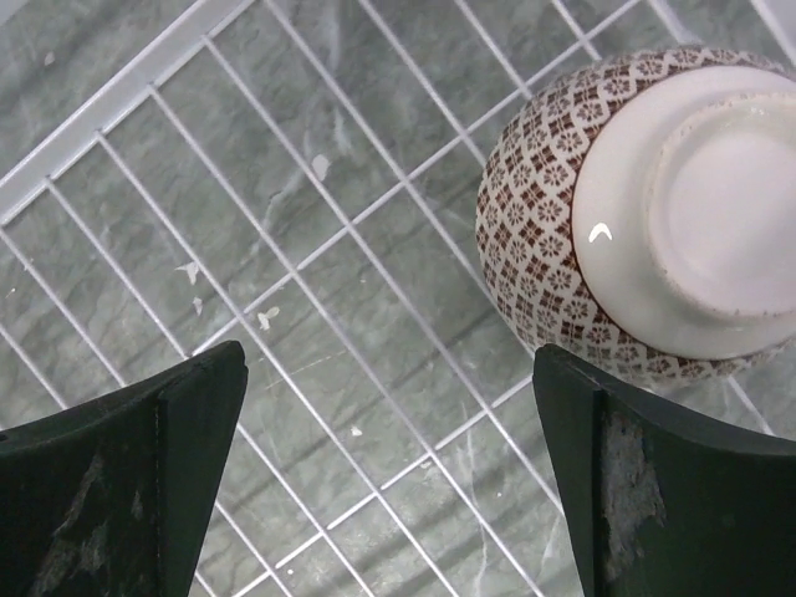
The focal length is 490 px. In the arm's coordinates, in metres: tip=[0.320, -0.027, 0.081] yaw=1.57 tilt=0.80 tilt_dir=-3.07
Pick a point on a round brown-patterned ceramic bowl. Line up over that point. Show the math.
Round brown-patterned ceramic bowl: pixel (531, 189)
Spot straight below the gripper: (412, 318)
Gap right in the image ≈ 0.037 m
Gap up in the image ≈ 0.047 m
Image right, in the arm's axes = (cos(yaw), sin(yaw)) = (cos(1.57), sin(1.57)) = (0.001, 1.000)
Image up, in the arm's axes = (-sin(yaw), cos(yaw)) = (-1.000, 0.001)
Move = gap right * image right + gap up * image up = 0.037 * (0.001, 1.000) + 0.047 * (-1.000, 0.001) = (-0.047, 0.037) m
Goal = tip + move = (0.320, -0.027) + (-0.047, 0.037) = (0.273, 0.010) m
Distance to move = sqrt((-0.047)^2 + 0.037^2) = 0.060 m
Already lined up (within 0.02 m)? 0.060 >= 0.02, so no
